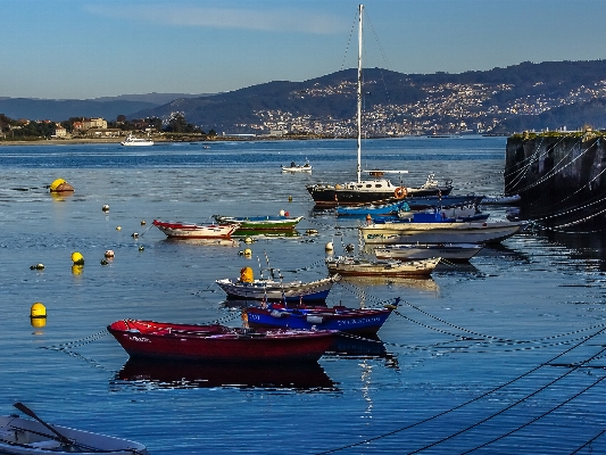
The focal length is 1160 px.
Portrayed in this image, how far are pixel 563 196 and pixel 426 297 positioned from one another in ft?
100

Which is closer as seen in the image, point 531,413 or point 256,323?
point 531,413

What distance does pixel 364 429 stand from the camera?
20524 mm

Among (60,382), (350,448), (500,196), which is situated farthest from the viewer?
(500,196)

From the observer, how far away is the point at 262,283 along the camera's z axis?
33.3 m

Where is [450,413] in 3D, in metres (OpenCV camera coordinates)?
(2.73, 3.44, 21.34)

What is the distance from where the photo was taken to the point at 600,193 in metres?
55.0

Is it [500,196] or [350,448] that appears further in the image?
[500,196]

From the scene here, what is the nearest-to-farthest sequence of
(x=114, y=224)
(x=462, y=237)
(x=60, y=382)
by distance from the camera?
1. (x=60, y=382)
2. (x=462, y=237)
3. (x=114, y=224)

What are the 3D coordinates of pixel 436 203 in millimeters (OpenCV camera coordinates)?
(7570, -1391, 65696)

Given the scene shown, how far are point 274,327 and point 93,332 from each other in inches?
186

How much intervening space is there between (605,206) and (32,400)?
121ft

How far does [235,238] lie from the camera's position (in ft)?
176

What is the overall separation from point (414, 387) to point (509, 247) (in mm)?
26286

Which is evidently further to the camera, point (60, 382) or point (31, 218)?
point (31, 218)

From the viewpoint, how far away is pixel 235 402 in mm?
22510

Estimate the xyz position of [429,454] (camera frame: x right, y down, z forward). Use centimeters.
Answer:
(208, 373, 1899)

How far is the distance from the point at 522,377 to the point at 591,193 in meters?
34.4

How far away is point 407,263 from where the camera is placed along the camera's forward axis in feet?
127

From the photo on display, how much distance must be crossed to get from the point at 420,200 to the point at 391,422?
4641 centimetres

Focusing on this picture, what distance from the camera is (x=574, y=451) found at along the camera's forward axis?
19108 mm

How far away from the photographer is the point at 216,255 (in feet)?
154

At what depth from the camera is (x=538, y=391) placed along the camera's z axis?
22857 millimetres
